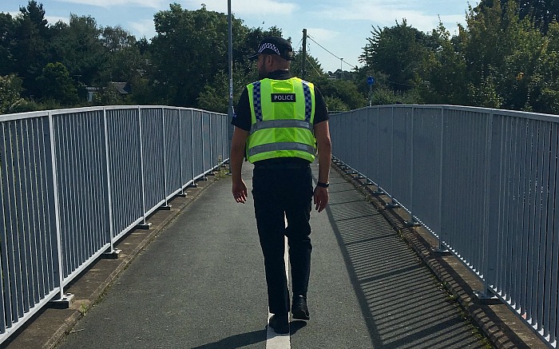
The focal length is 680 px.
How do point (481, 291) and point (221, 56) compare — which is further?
point (221, 56)

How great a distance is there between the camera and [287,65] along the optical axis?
16.8 ft

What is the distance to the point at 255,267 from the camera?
6973 millimetres

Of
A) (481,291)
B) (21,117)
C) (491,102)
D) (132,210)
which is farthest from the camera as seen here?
(491,102)

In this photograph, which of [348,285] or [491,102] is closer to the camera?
[348,285]

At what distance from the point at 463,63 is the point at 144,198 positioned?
2008 centimetres

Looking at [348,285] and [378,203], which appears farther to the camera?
[378,203]

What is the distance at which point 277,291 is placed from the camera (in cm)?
503

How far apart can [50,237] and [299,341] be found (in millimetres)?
2119

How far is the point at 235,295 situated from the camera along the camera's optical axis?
5953 mm

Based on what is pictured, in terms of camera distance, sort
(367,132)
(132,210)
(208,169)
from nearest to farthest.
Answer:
(132,210)
(367,132)
(208,169)

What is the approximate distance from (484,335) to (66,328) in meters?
3.02

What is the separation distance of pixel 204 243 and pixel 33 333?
361 centimetres

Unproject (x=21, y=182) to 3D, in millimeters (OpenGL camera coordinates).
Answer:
(-1811, -56, -4793)

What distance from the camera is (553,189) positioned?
13.6ft

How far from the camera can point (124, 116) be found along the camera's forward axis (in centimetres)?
810

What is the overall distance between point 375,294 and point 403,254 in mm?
1724

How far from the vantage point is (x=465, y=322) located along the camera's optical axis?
5164 mm

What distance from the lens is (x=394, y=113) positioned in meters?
10.6

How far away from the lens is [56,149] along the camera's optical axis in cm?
562

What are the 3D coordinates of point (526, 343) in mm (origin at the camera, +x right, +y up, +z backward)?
(1639, -1118, -4520)

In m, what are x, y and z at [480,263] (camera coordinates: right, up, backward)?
(1.68, -0.75, -5.71)

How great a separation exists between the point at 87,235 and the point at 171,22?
194 feet
